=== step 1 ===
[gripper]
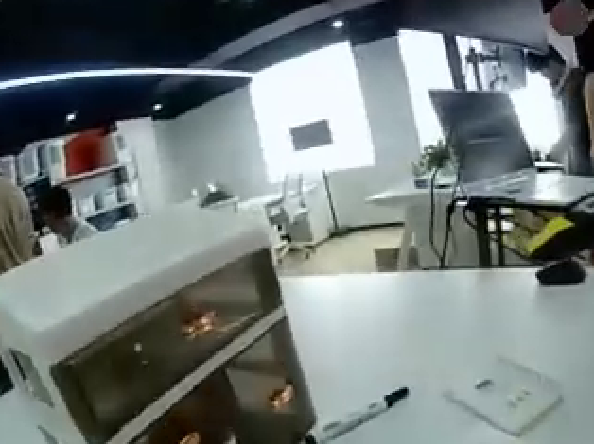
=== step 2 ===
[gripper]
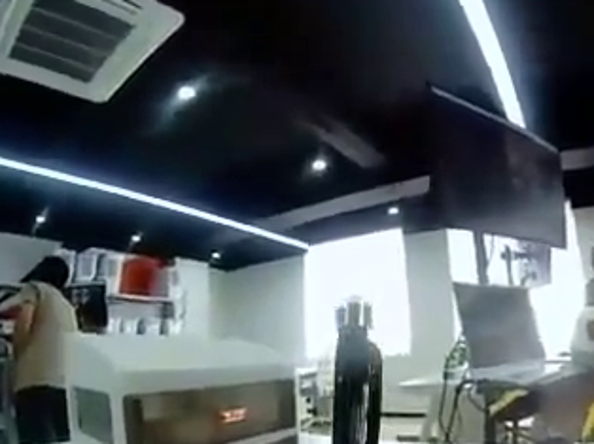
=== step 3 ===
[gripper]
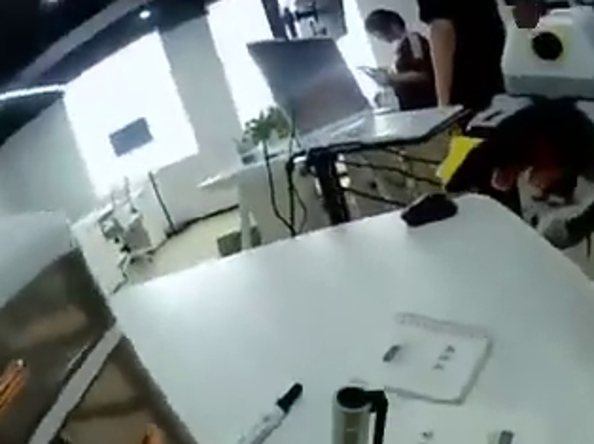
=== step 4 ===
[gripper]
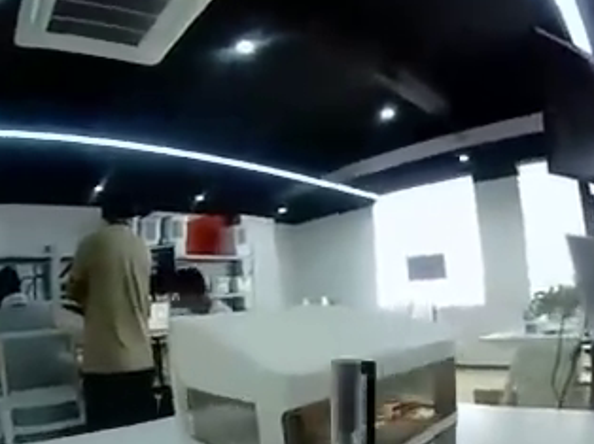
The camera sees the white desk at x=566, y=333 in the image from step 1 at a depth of 42cm.
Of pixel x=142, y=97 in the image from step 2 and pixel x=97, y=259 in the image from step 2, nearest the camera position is pixel x=142, y=97 in the image from step 2.
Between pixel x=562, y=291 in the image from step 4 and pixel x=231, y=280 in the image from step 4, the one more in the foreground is pixel x=562, y=291 in the image from step 4.
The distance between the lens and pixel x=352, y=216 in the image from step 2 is 529cm.
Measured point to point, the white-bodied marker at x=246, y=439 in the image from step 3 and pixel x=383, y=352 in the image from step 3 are 14cm apart.
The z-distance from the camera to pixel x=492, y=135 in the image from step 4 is 383cm.
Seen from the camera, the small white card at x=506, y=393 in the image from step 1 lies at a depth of 33cm.
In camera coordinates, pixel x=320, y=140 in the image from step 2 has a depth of 372cm.
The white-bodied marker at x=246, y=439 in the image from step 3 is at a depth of 28cm.
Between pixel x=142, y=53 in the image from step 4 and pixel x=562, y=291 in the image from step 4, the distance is 347cm.
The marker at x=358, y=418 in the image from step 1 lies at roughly 37cm from the camera.
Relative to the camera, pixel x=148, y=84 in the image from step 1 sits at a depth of 495cm.
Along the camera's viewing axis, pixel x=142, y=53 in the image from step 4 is 203cm out.
